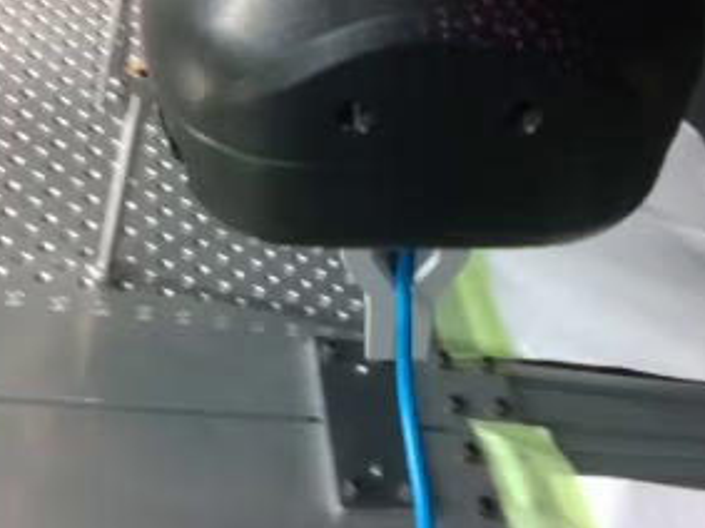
Which is at a greater distance from the camera, the point at (676, 210) or the point at (509, 280)? Return JSON. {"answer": "point at (676, 210)"}
Which has more distance from the camera: the point at (382, 447) or the point at (516, 349)? Return JSON. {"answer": "point at (516, 349)"}
Answer this for the image: the point at (16, 392) closer to the camera than the point at (691, 519)? Return JSON. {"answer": true}
Measure the straight-line distance from the point at (509, 280) to the point at (691, 519). I need it in centimetres. Return JSON. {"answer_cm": 18}
I want to know how far the point at (18, 43) is from the camera. I need it in centimetres. Return JSON. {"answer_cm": 49}
So how far is the point at (382, 447) from the point at (676, 210)? I need it in centimetres. Return JSON. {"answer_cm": 44}
how far is it the point at (18, 43) to the point at (516, 349)
I need it in centimetres. Return JSON. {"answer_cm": 37}
